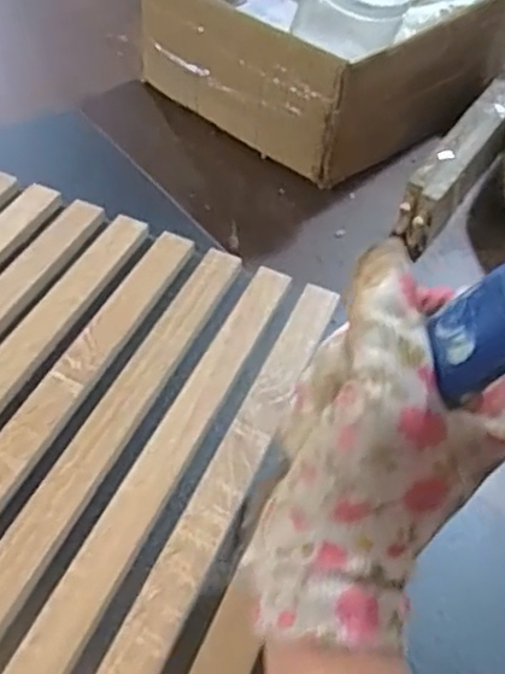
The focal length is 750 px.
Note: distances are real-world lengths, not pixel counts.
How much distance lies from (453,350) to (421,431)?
0.084 feet

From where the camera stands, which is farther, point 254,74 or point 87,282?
point 254,74

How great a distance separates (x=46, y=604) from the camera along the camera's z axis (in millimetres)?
303

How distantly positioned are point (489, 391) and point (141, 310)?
21.7cm

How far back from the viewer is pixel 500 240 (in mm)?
625

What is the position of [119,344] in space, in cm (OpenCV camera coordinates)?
(-6.9, 0.3, 39.1)

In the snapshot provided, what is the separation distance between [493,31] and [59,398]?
21.96 inches

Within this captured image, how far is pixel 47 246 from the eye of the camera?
0.44m

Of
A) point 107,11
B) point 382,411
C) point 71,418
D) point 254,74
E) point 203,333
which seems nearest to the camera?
point 382,411

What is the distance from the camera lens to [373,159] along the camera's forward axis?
2.228 ft

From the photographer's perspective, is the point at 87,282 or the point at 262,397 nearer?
the point at 262,397

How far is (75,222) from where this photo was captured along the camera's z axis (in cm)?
44.7

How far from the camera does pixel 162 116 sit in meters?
0.72

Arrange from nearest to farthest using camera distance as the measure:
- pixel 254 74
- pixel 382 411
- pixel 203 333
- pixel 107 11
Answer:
pixel 382 411 < pixel 203 333 < pixel 254 74 < pixel 107 11

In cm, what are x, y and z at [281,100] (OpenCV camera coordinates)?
(2.5, -20.1, 62.1)

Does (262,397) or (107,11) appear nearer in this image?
(262,397)

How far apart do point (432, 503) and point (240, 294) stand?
21.3 centimetres

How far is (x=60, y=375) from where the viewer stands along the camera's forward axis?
375mm

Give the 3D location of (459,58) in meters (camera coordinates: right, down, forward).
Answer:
(0.192, -0.258, 0.674)

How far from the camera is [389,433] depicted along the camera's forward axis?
21.9cm

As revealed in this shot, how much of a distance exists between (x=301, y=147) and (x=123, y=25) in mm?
307

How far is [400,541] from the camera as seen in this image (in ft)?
0.76

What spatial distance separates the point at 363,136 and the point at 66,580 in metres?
0.47
